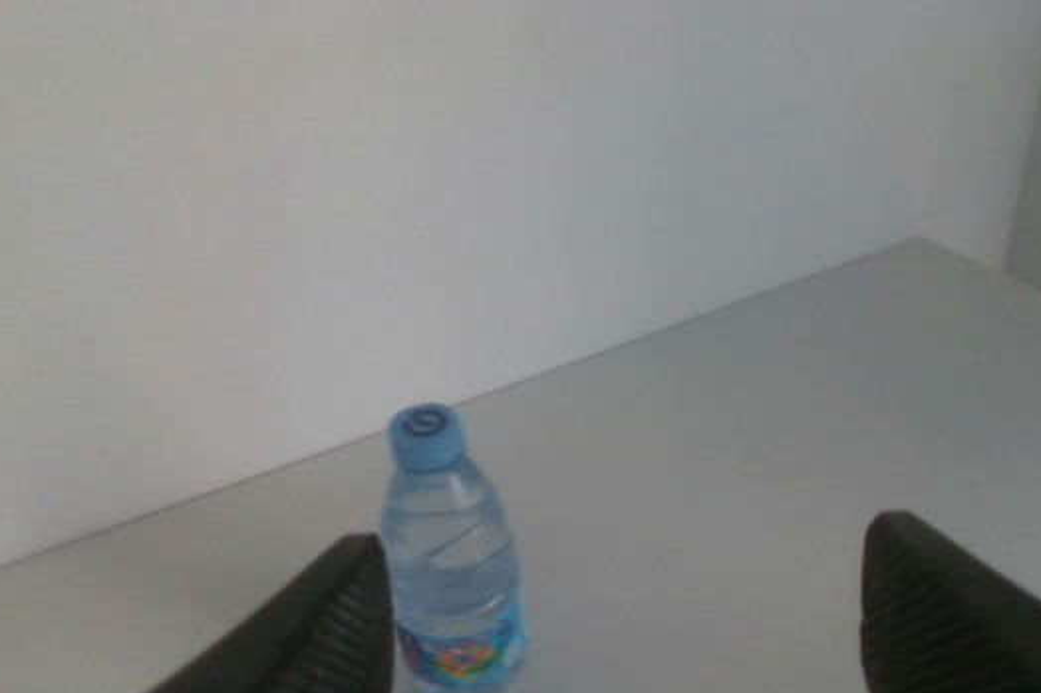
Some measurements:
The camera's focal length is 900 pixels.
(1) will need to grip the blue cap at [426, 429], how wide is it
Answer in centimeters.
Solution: 3.0
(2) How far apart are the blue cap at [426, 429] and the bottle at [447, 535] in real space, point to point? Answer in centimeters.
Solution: 5.1
